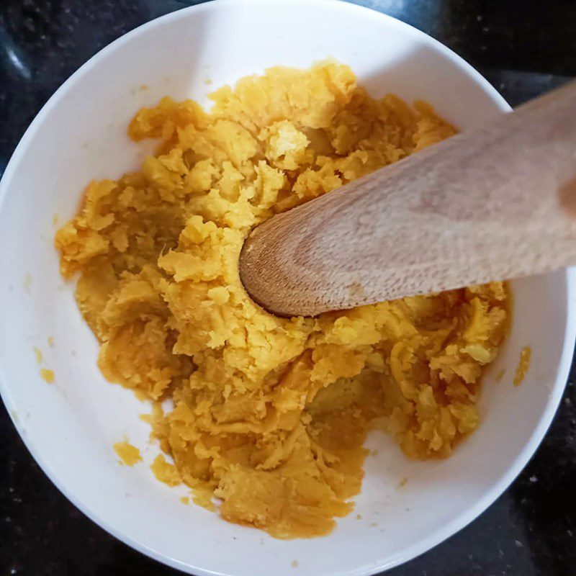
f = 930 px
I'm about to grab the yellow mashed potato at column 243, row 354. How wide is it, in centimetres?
14.0

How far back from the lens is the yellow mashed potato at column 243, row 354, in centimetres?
28.9

